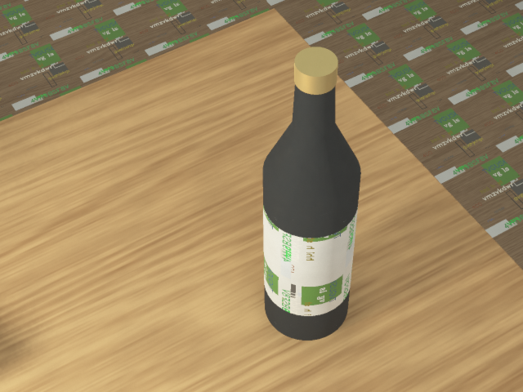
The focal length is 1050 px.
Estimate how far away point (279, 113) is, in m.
1.111
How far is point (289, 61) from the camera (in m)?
1.161
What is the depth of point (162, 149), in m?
1.080
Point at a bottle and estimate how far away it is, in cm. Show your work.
Position in the image: (310, 208)
Opposite edges: (263, 194), (359, 192)
Span in the image = √((359 - 263)² + (194 - 192)²) = 96 px
Real span ≈ 7.4 cm
Depth = focal length × real span / span in the image = 1050 × 7.4 / 96 = 80.9 cm
